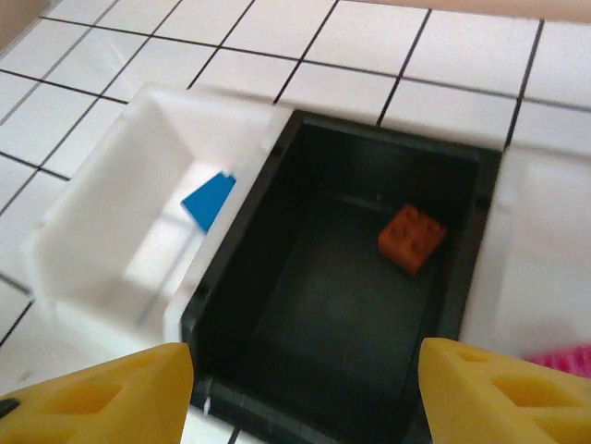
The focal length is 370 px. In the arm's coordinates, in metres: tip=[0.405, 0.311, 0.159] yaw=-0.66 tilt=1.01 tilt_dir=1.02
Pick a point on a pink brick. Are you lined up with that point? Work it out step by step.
Pink brick: pixel (559, 359)
Where the gripper would land if lowered straight down: (344, 405)
Offset right in the image ≈ 0.115 m
Offset up in the image ≈ 0.017 m
Image right, in the arm's axes = (cos(yaw), sin(yaw)) = (cos(-0.66), sin(-0.66)) = (0.790, -0.613)
Image up, in the arm's axes = (-sin(yaw), cos(yaw)) = (0.613, 0.790)
Move = offset right · image right + offset up · image up = 0.115 · (0.790, -0.613) + 0.017 · (0.613, 0.790) = (0.101, -0.057) m
New position = tip + move = (0.405, 0.311) + (0.101, -0.057) = (0.506, 0.254) m
Length of the move = √(0.101² + (-0.057)²) = 0.116 m
Lined up (within 0.02 m)? 0.116 ≥ 0.02, so no
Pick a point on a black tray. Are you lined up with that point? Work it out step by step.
Black tray: pixel (351, 315)
Where the gripper would land if lowered straight down: (344, 405)
Offset right in the image ≈ 0.008 m
Offset up in the image ≈ 0.052 m
Image right, in the arm's axes = (cos(yaw), sin(yaw)) = (cos(-0.66), sin(-0.66)) = (0.790, -0.613)
Image up, in the arm's axes = (-sin(yaw), cos(yaw)) = (0.613, 0.790)
Move = offset right · image right + offset up · image up = 0.008 · (0.790, -0.613) + 0.052 · (0.613, 0.790) = (0.038, 0.036) m
New position = tip + move = (0.405, 0.311) + (0.038, 0.036) = (0.443, 0.347) m
Length of the move = √(0.038² + 0.036²) = 0.052 m
Lined up (within 0.02 m)? 0.052 ≥ 0.02, so no
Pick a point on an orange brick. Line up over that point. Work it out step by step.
Orange brick: pixel (413, 237)
Where the gripper would land if lowered straight down: (344, 405)
Offset right in the image ≈ 0.052 m
Offset up in the image ≈ 0.092 m
Image right, in the arm's axes = (cos(yaw), sin(yaw)) = (cos(-0.66), sin(-0.66)) = (0.790, -0.613)
Image up, in the arm's axes = (-sin(yaw), cos(yaw)) = (0.613, 0.790)
Move = offset right · image right + offset up · image up = 0.052 · (0.790, -0.613) + 0.092 · (0.613, 0.790) = (0.097, 0.041) m
New position = tip + move = (0.405, 0.311) + (0.097, 0.041) = (0.502, 0.352) m
Length of the move = √(0.097² + 0.041²) = 0.105 m
Lined up already (within 0.02 m)? 0.105 ≥ 0.02, so no
